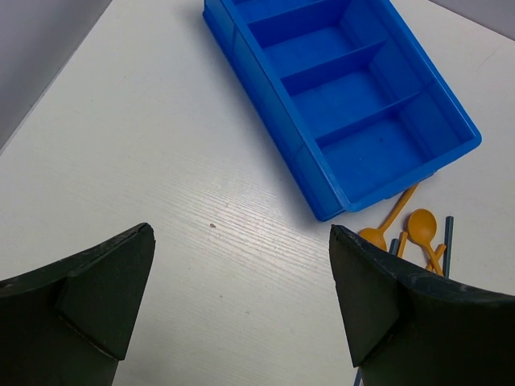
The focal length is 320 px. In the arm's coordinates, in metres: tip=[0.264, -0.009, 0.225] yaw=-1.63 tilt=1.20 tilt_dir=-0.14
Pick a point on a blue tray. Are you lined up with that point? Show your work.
Blue tray: pixel (368, 132)
Spot straight below the gripper: (210, 268)
Gap right in the image ~ 0.207 m
Gap up in the image ~ 0.184 m
Image right, in the arm's axes = (cos(yaw), sin(yaw)) = (cos(-1.63), sin(-1.63)) = (-0.059, -0.998)
Image up, in the arm's axes = (-sin(yaw), cos(yaw)) = (0.998, -0.059)
Move = gap right * image right + gap up * image up = 0.207 * (-0.059, -0.998) + 0.184 * (0.998, -0.059) = (0.171, -0.217) m
New position = tip + move = (0.264, -0.009) + (0.171, -0.217) = (0.435, -0.226) m
Distance to move = sqrt(0.171**2 + (-0.217)**2) = 0.276 m
Lined up (within 0.02 m)? 0.276 >= 0.02, so no
